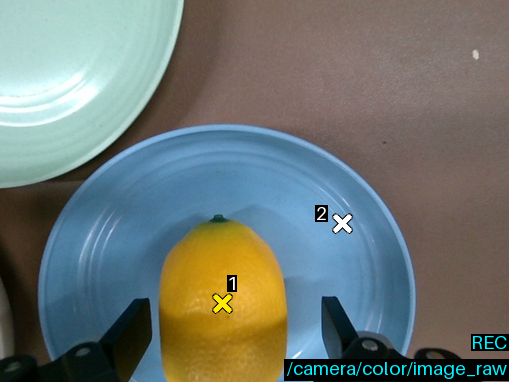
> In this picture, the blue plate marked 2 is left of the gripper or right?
right
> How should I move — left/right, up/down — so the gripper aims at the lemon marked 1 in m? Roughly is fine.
left 0.00 meters, up 0.02 meters
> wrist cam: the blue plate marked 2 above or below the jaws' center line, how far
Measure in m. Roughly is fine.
up 0.04 meters
